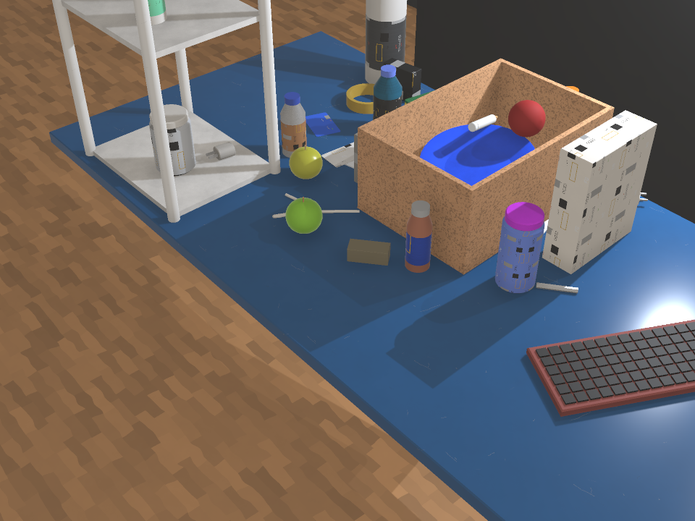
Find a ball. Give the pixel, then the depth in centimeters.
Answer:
[526,118], 161.1 centimeters

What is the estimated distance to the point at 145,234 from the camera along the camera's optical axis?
2953 millimetres

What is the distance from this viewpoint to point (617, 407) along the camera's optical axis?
4.239 ft

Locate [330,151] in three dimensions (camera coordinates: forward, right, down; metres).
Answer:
(1.813, -0.034, -0.218)

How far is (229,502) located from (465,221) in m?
1.049

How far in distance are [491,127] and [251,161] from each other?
46.7 cm

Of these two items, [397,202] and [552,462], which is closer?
[552,462]

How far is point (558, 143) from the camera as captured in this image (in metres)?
1.530

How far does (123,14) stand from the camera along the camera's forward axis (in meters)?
1.560

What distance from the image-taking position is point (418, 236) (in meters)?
1.477

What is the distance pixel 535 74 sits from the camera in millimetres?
1704

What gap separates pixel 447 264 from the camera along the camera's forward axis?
1.542 m

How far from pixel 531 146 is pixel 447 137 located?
0.511 feet

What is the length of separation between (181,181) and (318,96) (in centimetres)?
42.6

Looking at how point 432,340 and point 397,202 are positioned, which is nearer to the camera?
point 432,340

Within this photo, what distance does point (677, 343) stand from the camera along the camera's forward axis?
1.372 m

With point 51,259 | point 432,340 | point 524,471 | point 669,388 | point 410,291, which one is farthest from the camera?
point 51,259

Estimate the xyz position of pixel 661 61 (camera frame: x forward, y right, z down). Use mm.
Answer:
(1943, 672, -427)
